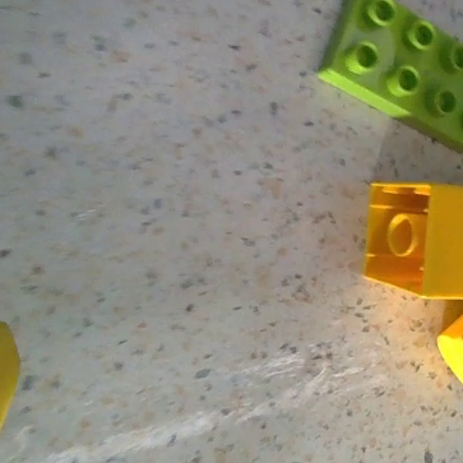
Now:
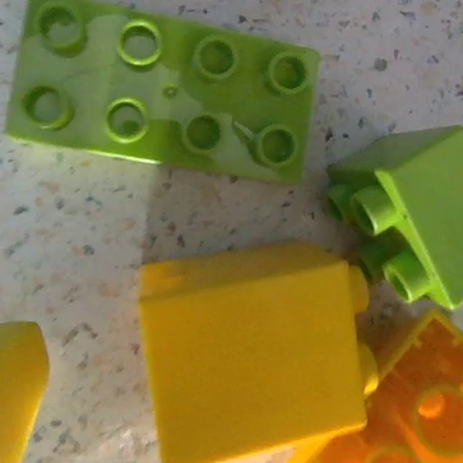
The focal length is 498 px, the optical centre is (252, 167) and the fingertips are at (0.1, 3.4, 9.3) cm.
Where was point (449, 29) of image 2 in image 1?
out of view
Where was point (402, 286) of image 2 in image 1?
out of view
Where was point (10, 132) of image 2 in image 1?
[328, 69]
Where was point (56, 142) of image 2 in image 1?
[358, 83]
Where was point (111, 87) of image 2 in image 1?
[395, 57]
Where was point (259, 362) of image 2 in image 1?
out of view
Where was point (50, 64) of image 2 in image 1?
[364, 32]
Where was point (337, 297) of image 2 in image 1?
out of view
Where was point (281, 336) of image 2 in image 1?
out of view
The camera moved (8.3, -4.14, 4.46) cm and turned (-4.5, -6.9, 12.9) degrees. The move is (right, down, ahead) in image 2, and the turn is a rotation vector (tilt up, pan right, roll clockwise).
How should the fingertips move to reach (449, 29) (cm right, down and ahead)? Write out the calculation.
Match in image 1: out of view, so can't triangulate
Depth by eye ≈ 13.1 cm
Right of the camera = (x − centre x) × depth / focal length = (449 − 252) × 13.1 / 498 = 5.2 cm
Down from the camera = (y − centre y) × depth / focal length = (29 − 167) × 13.1 / 498 = -3.6 cm
From the fingertips = (right, down, depth) − fingertips = (5.2, -3.6, 13.1) − (0.1, 3.4, 9.3) = (5.1, -7.0, 3.8) cm
Between the fingers? no
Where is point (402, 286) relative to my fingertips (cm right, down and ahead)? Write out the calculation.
Match in image 1: out of view, so can't triangulate
Depth by eye ≈ 10.4 cm
Right of the camera = (x − centre x) × depth / focal length = (402 − 252) × 10.4 / 498 = 3.1 cm
Down from the camera = (y − centre y) × depth / focal length = (286 − 167) × 10.4 / 498 = 2.5 cm
From the fingertips = (right, down, depth) − fingertips = (3.1, 2.5, 10.4) − (0.1, 3.4, 9.3) = (3.0, -0.9, 1.1) cm
Between the fingers? maybe
